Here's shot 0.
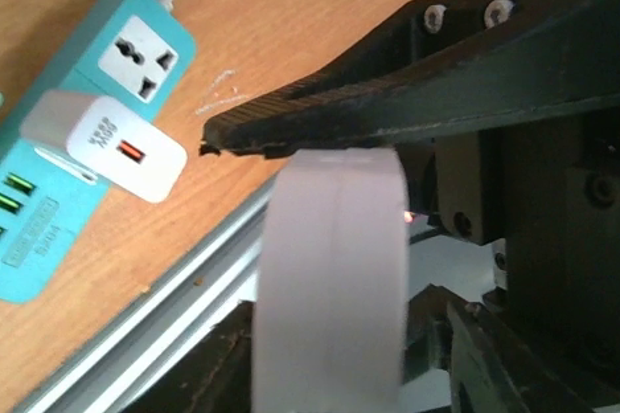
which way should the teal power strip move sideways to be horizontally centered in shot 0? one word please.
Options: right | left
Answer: right
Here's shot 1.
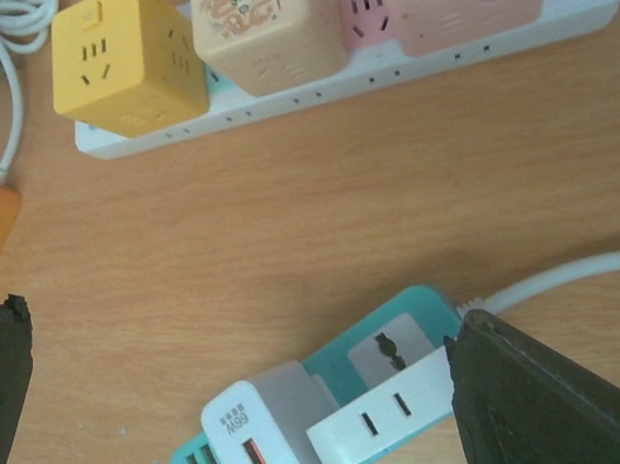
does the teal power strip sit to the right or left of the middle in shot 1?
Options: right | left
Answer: right
